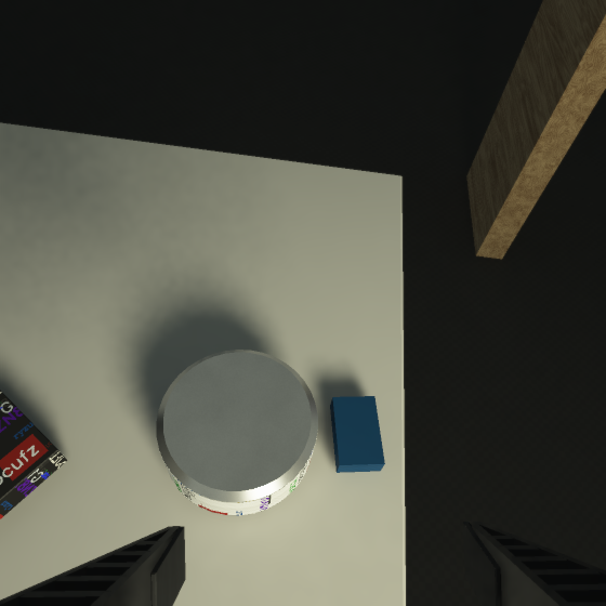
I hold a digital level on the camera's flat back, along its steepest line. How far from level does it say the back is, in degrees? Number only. 35
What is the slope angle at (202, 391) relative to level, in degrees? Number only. 0
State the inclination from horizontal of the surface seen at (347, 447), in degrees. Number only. 0
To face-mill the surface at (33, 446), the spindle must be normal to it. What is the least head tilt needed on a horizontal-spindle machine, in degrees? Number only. 90
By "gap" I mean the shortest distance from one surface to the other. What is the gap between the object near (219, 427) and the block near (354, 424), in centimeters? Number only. 1.2
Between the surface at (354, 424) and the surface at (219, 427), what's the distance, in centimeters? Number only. 7.9
